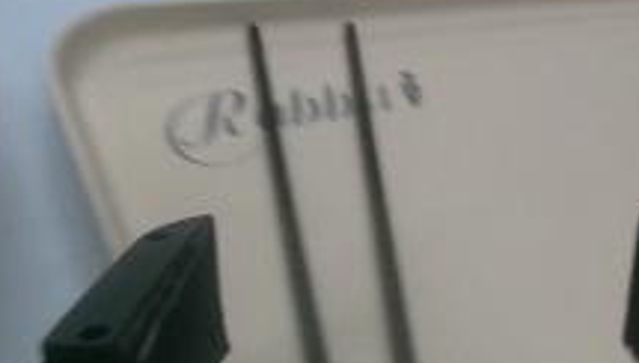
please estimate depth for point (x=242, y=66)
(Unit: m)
I'd say 0.233 m.
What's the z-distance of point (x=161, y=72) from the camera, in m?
Depth: 0.222 m.
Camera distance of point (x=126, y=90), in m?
Its depth is about 0.213 m.
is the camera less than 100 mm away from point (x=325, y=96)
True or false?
false
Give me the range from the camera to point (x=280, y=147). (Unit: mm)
Depth: 211 mm.
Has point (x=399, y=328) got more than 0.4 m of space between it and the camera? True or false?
false
